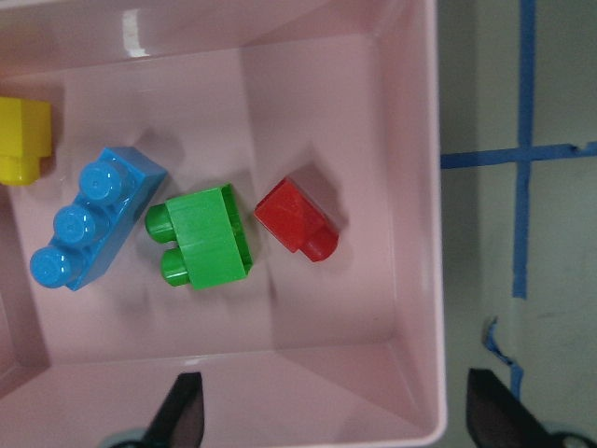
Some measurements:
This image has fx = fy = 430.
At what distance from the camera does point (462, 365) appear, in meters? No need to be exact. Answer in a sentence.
Point (462, 365) lies at roughly 0.33m from the camera.
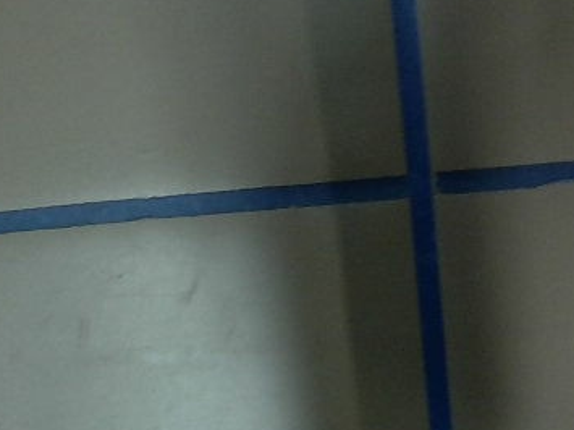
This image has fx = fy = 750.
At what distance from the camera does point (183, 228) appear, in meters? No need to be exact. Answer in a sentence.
Point (183, 228) lies at roughly 0.33m from the camera.
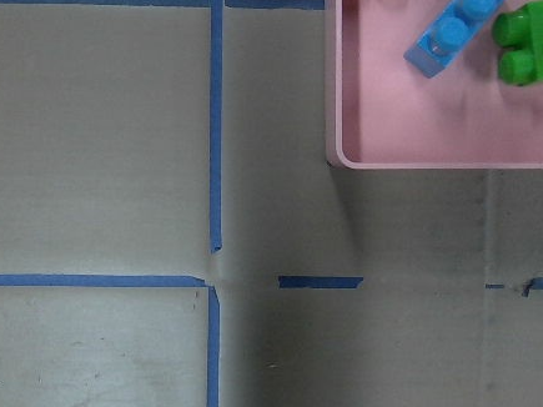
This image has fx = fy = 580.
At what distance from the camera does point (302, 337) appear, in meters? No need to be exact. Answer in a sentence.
Point (302, 337) lies at roughly 0.50m from the camera.
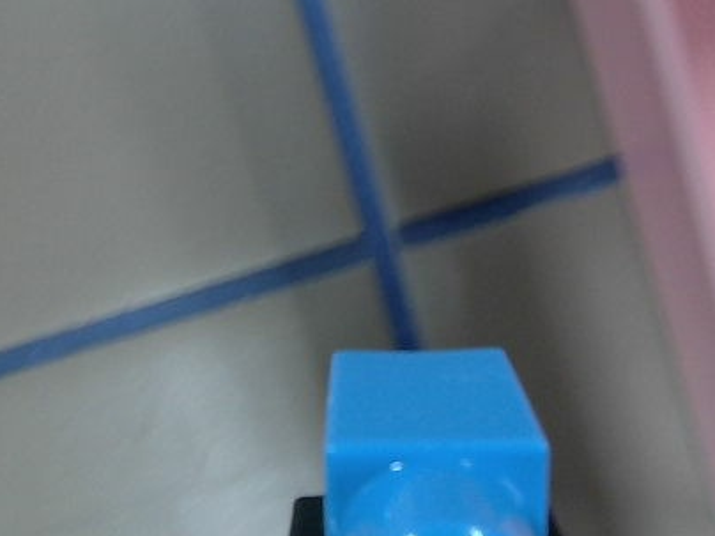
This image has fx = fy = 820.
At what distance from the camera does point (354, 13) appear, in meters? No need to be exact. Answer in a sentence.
Point (354, 13) lies at roughly 0.30m from the camera.
